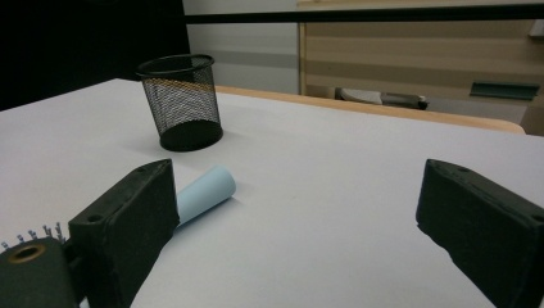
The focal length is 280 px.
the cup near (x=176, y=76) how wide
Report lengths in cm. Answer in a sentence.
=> Width-wise, the cup near (x=176, y=76) comes in at 7.6 cm.
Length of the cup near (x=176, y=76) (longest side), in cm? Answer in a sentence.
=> Based on the photo, the length of the cup near (x=176, y=76) is estimated at 12.6 cm.
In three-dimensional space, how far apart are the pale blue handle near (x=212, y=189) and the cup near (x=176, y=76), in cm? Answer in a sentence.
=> The distance of the pale blue handle near (x=212, y=189) from the cup near (x=176, y=76) is about 13.5 cm.
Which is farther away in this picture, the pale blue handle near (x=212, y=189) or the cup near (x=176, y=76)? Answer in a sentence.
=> Of the pale blue handle near (x=212, y=189) and the cup near (x=176, y=76), the camera is farther from the cup.
